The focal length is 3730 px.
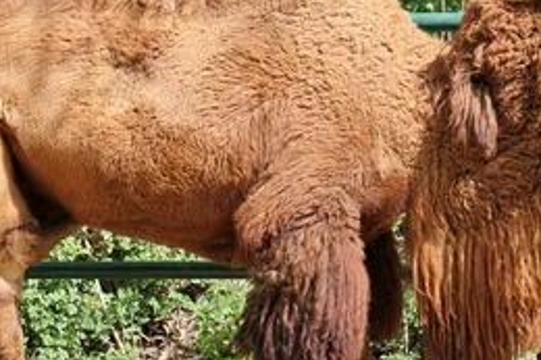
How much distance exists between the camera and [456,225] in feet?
35.6

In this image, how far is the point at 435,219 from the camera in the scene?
1089 cm

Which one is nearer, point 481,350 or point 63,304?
point 481,350

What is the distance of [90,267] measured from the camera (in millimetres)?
12359

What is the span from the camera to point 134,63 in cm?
1131

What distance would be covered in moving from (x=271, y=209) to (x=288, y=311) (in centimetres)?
30

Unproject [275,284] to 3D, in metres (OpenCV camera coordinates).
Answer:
(0.02, 0.30, 10.85)

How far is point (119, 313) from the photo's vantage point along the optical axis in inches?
660

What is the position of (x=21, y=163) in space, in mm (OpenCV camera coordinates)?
(-776, -52, 11656)

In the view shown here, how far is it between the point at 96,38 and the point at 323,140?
3.12 ft

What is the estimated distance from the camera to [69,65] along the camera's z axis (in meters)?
11.4

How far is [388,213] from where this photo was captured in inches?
436

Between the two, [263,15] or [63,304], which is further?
[63,304]

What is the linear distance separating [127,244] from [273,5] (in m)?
5.35

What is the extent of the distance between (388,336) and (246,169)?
3.55 feet

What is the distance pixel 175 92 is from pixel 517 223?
1.13 metres

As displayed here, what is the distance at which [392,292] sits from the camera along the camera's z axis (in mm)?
11811

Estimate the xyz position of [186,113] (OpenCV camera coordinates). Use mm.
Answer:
(-250, -198, 11088)

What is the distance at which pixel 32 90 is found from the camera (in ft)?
37.5

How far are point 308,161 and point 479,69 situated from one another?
1.84 feet

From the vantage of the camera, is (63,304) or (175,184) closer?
(175,184)
